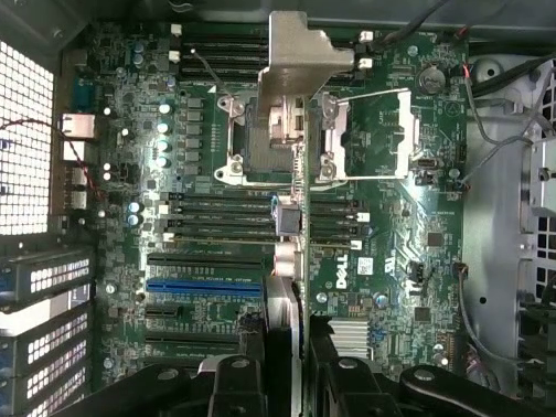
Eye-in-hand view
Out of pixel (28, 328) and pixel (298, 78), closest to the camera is pixel (298, 78).
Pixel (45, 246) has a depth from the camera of 286 mm.
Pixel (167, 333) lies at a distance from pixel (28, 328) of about 114 mm.
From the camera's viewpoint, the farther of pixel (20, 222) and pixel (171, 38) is pixel (171, 38).
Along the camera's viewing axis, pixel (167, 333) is 335 mm out.
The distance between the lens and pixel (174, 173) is 336 mm.
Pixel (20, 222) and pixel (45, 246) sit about 30 mm from each other.
